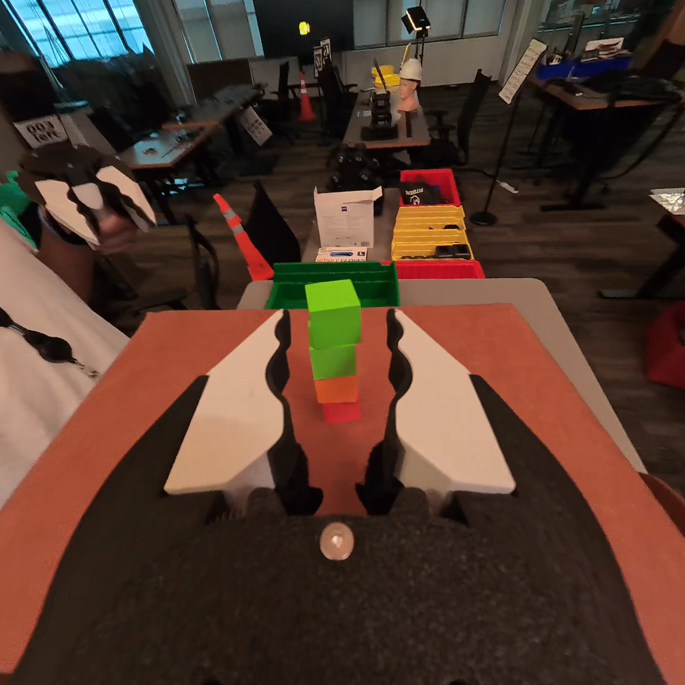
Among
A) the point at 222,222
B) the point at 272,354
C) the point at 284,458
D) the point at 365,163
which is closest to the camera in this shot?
the point at 284,458

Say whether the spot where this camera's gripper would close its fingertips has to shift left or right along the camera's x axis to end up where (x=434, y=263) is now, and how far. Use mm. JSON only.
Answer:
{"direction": "right", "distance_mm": 343}

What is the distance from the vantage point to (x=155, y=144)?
3.173 meters

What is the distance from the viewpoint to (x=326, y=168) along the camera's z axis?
4060mm

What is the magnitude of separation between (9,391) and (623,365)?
244.0cm

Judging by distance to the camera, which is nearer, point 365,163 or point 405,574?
point 405,574

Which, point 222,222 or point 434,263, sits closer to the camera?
point 434,263

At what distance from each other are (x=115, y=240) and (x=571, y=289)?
267.6 centimetres

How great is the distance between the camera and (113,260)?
8.452ft

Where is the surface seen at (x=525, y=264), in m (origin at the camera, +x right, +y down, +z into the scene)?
(1.498, -0.636, 2.355)

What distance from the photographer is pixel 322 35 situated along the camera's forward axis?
4974mm

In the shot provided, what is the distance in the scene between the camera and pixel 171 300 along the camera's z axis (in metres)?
1.342

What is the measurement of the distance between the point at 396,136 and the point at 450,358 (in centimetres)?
312.1

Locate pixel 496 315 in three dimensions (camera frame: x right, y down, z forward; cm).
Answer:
(14.8, -2.5, 27.6)

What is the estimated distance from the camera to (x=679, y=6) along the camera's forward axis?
2544 millimetres

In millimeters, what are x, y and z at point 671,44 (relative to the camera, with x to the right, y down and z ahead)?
(2668, -2413, 2329)

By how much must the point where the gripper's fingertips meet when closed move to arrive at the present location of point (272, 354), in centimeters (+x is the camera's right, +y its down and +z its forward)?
(-2.4, 1.9, -5.2)

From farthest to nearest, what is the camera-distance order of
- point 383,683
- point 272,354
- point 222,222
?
point 222,222 > point 272,354 > point 383,683

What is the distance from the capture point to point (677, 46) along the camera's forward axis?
7.517 ft

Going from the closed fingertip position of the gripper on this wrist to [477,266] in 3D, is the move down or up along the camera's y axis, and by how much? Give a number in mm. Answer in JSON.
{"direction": "up", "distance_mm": 258}

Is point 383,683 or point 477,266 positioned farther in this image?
point 477,266

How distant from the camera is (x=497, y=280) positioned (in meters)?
0.718

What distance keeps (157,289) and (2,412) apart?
2.679 m

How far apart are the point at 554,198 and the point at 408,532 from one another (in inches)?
156.42

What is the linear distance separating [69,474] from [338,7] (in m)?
7.199

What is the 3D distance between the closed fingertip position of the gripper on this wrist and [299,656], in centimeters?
12.8

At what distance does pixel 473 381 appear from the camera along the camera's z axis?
0.090 m
